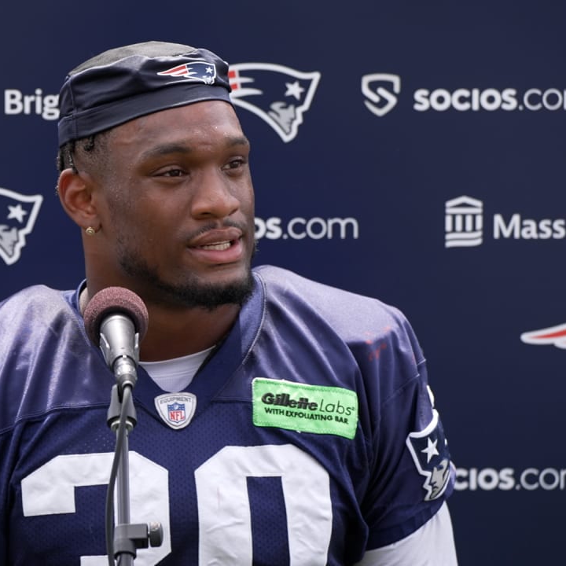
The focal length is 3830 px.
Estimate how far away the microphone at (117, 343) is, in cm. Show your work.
Edge pixels: (88, 300), (135, 382)
Physical span across the view ≈ 9.3 cm
Span in pixels = √((135 − 88)² + (382 − 300)²) = 95 px
Depth = focal length × physical span ÷ span in pixels = 3830 × 9.3 ÷ 95 = 374.9 cm
